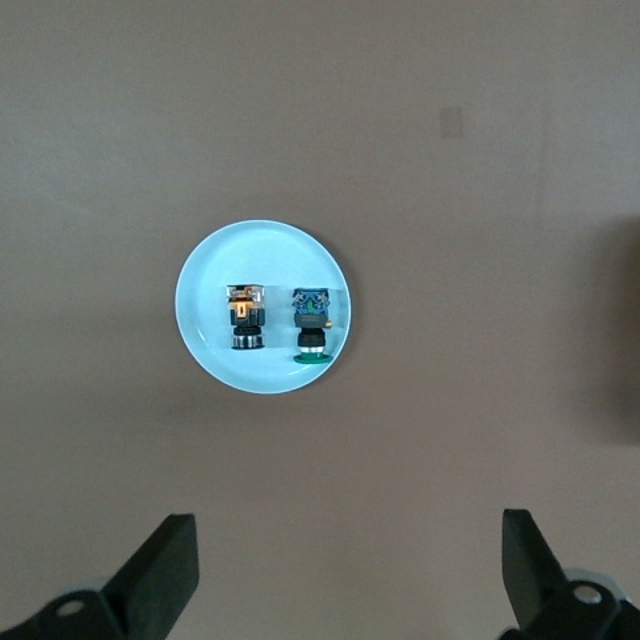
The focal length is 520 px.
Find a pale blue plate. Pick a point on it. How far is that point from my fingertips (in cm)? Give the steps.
Where the fingertips would meet: at (353, 521), depth ≈ 16.4 cm
Pale blue plate: at (270, 254), depth ≈ 54.6 cm
Forward = object depth − fingertip depth = 54.6 − 16.4 = 38.2 cm
Right of the fingertips ≈ -11.2 cm
Down from the fingertips ≈ -13.8 cm
Straight-line distance = √(forward² + right² + down²) = √(38.2² + (-11.2)² + (-13.8)²) = 42.1 cm
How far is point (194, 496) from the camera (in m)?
0.604
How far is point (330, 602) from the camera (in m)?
0.629
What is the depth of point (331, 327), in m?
0.552
